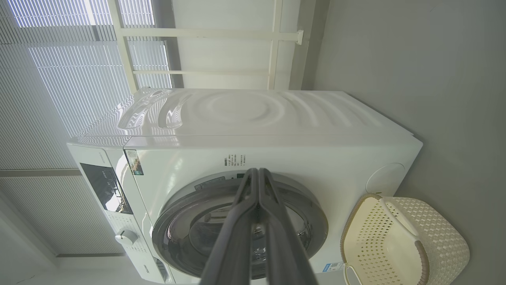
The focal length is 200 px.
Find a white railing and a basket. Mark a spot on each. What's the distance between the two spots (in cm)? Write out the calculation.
White railing: pixel (273, 36), depth: about 124.4 cm
Basket: pixel (404, 248), depth: about 56.4 cm
Difference across the image: about 109.5 cm
Depth difference = 124.4 - 56.4 = 68.0 cm
Distance = sqrt(difference across the image^2 + depth difference^2) = sqrt(109.5^2 + 68.0^2) = 128.9 cm
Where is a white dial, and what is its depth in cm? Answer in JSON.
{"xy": [125, 236], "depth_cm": 59.9}
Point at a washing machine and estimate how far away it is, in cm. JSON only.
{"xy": [166, 153], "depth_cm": 43.7}
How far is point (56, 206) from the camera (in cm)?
188.5
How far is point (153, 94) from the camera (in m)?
0.720
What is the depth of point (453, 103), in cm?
42.2
